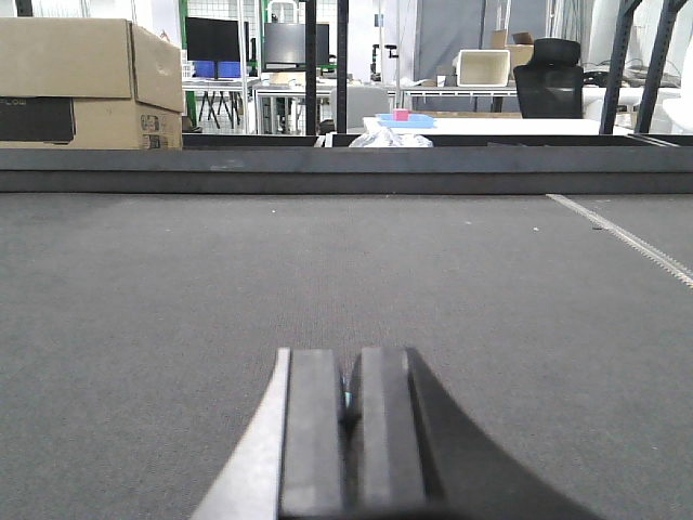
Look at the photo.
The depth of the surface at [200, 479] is 32.6 cm.
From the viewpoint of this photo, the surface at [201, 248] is 71.1 cm away.
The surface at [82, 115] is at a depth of 97.3 cm.
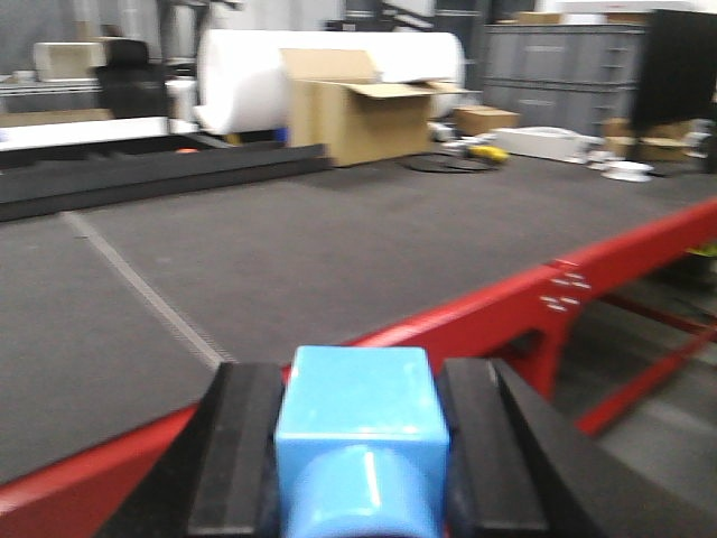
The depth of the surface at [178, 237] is 107.5 cm.
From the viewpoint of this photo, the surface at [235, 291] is 85.1 cm away.
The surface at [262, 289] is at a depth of 86.1 cm.
